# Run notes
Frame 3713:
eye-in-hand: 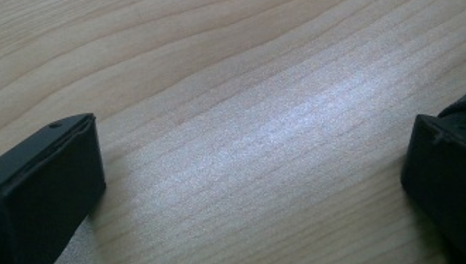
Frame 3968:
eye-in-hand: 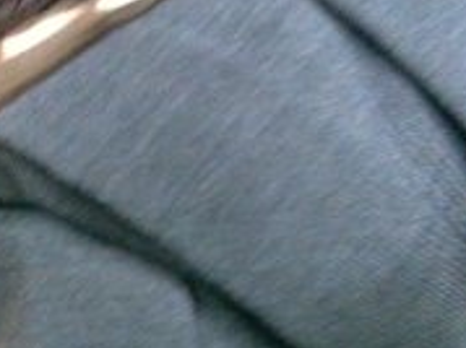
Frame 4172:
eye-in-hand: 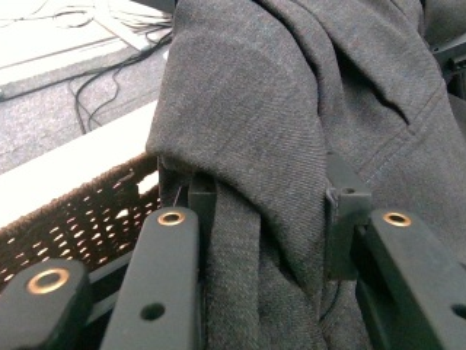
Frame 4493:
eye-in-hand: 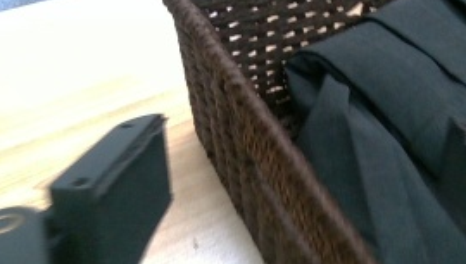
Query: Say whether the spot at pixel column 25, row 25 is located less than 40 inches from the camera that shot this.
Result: yes
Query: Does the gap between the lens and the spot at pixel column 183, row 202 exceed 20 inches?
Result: no
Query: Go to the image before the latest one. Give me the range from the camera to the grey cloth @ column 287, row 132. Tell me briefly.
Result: I'd say 3 inches.
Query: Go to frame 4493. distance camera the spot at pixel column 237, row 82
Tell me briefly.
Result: About 6 inches.
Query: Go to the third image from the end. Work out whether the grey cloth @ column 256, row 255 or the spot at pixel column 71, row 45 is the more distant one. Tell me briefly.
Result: The spot at pixel column 71, row 45 sits farther back.
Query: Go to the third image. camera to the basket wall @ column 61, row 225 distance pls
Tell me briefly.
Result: 10 inches.
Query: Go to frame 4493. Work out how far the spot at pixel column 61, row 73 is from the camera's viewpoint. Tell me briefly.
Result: The camera is 13 inches from the spot at pixel column 61, row 73.
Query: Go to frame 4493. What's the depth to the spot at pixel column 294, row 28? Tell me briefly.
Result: It's about 11 inches away.
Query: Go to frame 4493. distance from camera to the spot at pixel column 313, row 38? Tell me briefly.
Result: I'd estimate 11 inches.
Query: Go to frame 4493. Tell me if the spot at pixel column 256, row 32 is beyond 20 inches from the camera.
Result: no
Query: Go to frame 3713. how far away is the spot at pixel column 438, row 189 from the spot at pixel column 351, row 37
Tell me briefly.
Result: The distance is about 3 inches.
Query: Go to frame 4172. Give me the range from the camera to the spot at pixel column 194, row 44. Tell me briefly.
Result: Estimated at 4 inches.
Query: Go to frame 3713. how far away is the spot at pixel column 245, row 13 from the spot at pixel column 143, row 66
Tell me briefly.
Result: 2 inches or so.
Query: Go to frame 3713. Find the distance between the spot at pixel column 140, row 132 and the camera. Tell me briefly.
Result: Roughly 4 inches.
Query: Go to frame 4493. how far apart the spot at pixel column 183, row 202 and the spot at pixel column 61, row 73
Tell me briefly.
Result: Around 6 inches, point to point.
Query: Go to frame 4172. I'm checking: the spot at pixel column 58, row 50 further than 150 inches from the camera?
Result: no
